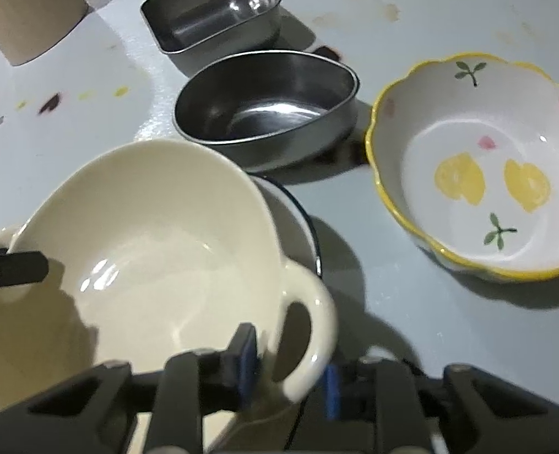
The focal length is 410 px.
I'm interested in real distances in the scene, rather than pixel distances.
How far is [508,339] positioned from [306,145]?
6.13 inches

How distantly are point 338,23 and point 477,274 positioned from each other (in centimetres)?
25.7

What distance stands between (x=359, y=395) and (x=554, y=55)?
0.333 m

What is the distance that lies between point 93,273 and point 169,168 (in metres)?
0.078

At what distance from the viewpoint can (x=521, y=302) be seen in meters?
0.189

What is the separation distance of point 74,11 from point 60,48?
0.065m

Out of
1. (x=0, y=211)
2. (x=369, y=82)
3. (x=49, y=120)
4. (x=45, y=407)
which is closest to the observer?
(x=45, y=407)

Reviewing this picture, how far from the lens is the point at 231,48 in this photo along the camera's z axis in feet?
0.990

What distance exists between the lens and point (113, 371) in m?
0.085

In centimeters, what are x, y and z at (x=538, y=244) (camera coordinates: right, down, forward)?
(14.2, 0.8, 19.3)

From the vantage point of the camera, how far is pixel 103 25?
444mm

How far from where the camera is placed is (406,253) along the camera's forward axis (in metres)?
0.218

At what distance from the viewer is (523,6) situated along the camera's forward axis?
30.4 centimetres

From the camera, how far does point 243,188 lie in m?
0.172

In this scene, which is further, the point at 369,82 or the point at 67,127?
the point at 67,127

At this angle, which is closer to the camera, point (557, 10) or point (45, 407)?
point (45, 407)

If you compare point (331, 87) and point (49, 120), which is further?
point (49, 120)

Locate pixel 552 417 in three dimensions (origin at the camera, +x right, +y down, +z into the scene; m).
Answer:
(0.052, 0.036, 0.059)

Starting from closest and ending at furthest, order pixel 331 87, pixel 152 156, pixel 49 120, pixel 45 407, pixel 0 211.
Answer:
pixel 45 407
pixel 152 156
pixel 331 87
pixel 0 211
pixel 49 120

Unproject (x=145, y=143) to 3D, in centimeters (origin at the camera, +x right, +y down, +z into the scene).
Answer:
(-6.7, -4.2, 19.5)

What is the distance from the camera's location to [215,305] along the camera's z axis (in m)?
0.193

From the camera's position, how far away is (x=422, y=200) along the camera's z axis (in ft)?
0.723

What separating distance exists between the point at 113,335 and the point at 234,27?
9.08 inches
